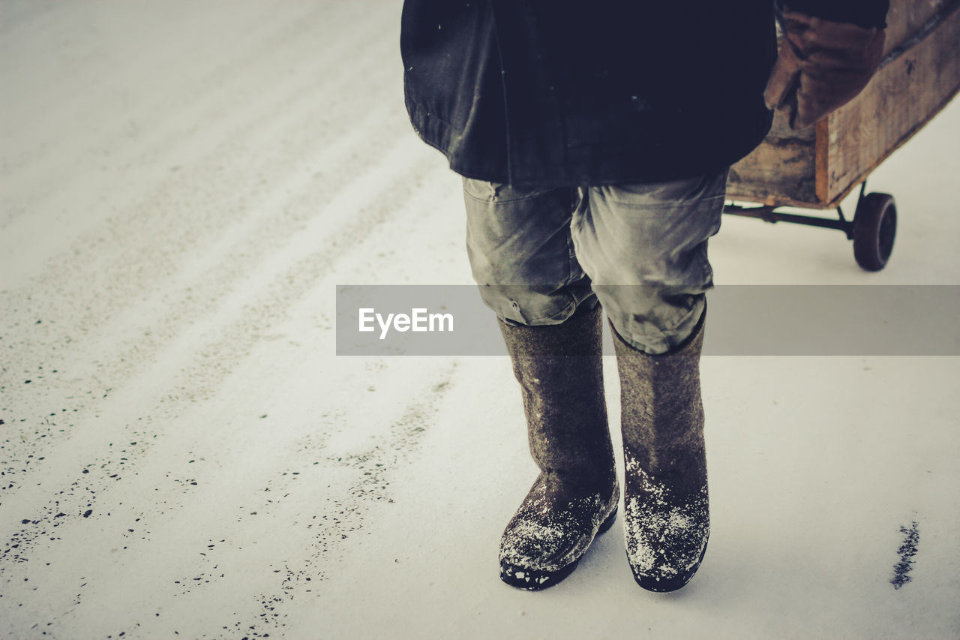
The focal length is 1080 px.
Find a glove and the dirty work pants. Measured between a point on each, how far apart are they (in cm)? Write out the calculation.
Glove: at (821, 67), depth ≈ 147.5 cm
Dirty work pants: at (596, 253), depth ≈ 158.2 cm
Difference across the image ≈ 38.5 cm
Depth difference = 158.2 - 147.5 = 10.7 cm
Distance = √(difference across the image² + depth difference²) = √(38.5² + 10.7²) = 40.0 cm
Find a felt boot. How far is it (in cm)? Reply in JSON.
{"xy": [559, 451], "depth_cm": 180.6}
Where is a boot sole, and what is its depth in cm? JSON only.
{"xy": [545, 577], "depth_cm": 181.5}
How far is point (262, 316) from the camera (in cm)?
264.7
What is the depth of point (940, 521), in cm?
187.3
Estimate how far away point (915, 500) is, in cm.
192.1
